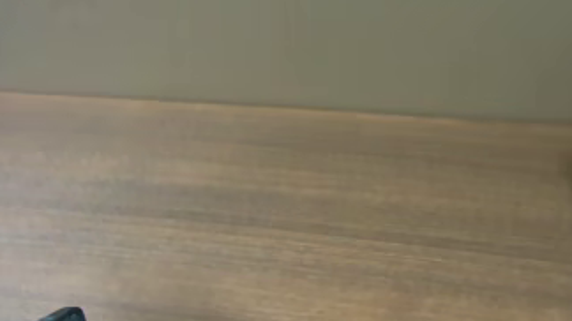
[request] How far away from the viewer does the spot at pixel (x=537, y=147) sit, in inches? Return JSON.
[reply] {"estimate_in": 20.9}
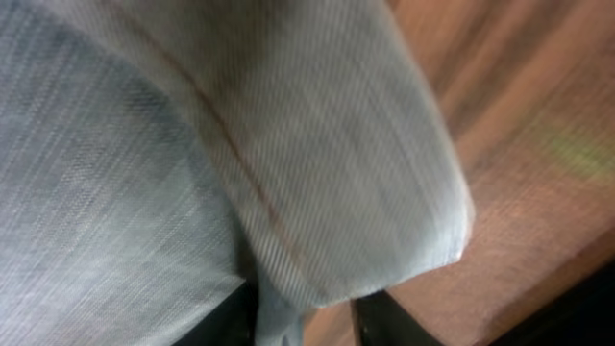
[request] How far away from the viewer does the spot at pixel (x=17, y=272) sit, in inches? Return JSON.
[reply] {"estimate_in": 2.7}
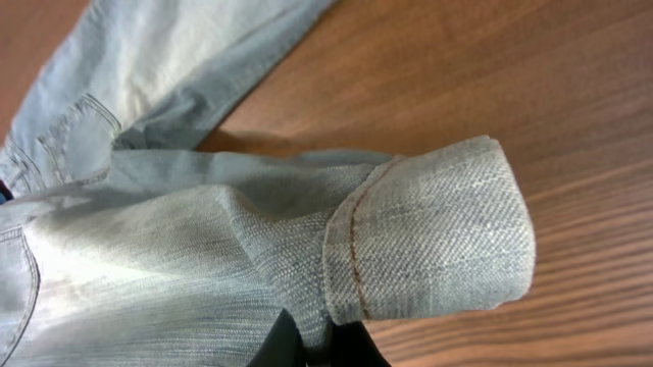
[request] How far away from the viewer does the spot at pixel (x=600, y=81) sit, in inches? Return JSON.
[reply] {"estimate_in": 8.6}
